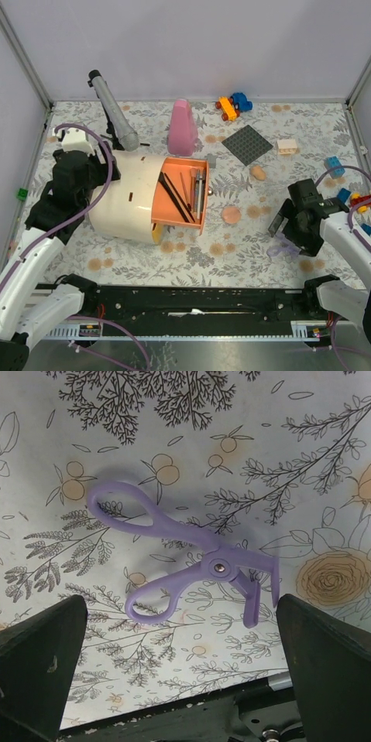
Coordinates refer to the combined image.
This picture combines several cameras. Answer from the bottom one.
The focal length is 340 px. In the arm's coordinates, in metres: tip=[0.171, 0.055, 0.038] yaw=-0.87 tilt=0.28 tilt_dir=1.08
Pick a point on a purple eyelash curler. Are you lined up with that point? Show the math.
Purple eyelash curler: pixel (220, 566)
Where the gripper would land: (187, 566)
Offset right in the image ≈ 0.017 m
Offset up in the image ≈ 0.003 m
Image right, in the arm's axes = (cos(yaw), sin(yaw)) = (cos(-0.87), sin(-0.87)) = (0.645, -0.764)
Image up, in the arm's axes = (-sin(yaw), cos(yaw)) = (0.764, 0.645)
Move = offset right × image right + offset up × image up = 0.017 × (0.645, -0.764) + 0.003 × (0.764, 0.645) = (0.013, -0.011) m
Goal = tip + move = (0.171, 0.055) + (0.013, -0.011) = (0.184, 0.044) m
Length of the move = √(0.013² + (-0.011)²) = 0.017 m
Lined up (within 0.02 m)? 0.017 < 0.02, so yes
